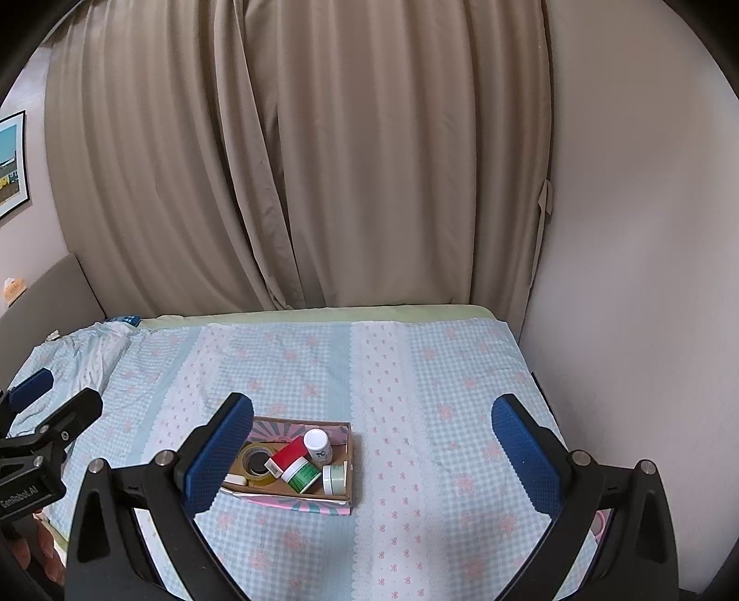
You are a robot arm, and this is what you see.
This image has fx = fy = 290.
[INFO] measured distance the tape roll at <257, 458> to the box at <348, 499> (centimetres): 22.9
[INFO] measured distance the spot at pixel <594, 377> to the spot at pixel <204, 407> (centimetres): 109.3
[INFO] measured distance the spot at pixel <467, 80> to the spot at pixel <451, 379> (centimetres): 86.4
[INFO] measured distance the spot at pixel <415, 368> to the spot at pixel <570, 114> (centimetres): 92.0
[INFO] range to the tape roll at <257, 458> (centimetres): 52.3
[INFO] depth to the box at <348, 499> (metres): 0.424
